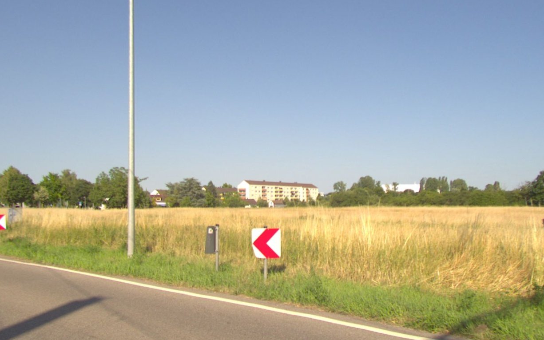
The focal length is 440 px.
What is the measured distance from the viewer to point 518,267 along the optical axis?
278 inches

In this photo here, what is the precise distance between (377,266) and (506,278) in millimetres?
1937

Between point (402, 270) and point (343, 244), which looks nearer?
point (402, 270)

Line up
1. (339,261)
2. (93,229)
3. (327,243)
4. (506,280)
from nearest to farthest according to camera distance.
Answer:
(506,280) → (339,261) → (327,243) → (93,229)

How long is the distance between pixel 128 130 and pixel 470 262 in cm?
764

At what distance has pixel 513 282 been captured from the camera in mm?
6315

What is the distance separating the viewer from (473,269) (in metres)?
6.98

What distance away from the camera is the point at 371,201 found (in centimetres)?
803

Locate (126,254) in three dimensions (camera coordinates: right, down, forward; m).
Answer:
(-3.52, 2.00, 10.55)

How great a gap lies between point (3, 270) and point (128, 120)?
4216 mm

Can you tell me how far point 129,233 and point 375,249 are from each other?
7096 millimetres

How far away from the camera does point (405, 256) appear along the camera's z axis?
286 inches

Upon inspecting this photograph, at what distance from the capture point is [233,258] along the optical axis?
30.1 ft

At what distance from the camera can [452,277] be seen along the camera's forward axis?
700 centimetres

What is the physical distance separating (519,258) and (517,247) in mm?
1249

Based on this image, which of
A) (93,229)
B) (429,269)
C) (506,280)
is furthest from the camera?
(93,229)

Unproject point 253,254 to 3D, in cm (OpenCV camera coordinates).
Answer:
(-39, 172, 916)

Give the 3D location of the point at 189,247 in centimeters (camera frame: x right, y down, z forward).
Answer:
(-197, 181, 1042)

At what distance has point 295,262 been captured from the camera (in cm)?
831

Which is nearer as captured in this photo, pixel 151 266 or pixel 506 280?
pixel 506 280

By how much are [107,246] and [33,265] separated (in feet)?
7.80

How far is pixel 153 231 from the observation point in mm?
12128
